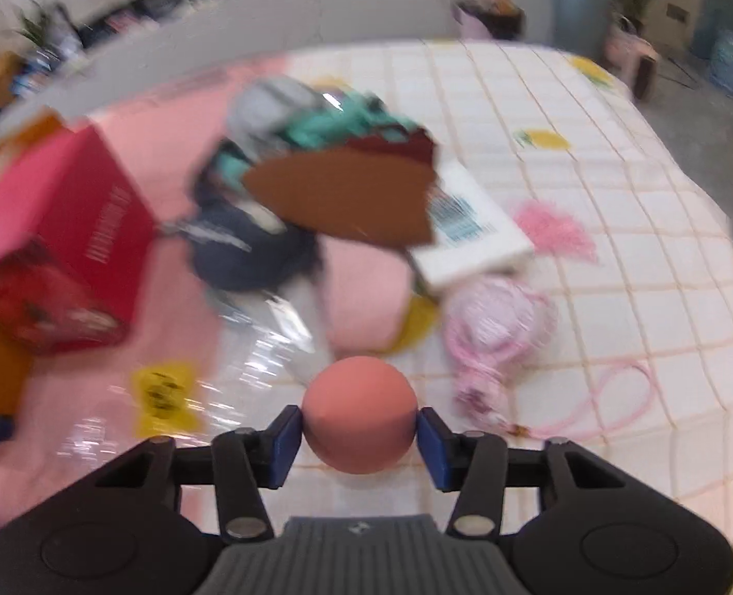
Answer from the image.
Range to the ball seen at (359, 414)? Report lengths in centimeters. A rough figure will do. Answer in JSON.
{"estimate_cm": 12}
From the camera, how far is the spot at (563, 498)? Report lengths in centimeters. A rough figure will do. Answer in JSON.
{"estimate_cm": 6}
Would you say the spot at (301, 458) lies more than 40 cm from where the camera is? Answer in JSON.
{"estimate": false}
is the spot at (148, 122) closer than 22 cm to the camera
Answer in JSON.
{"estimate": false}
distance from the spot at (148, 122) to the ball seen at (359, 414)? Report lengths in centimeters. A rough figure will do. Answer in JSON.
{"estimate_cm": 47}
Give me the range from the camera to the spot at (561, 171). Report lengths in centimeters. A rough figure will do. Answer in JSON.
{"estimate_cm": 28}
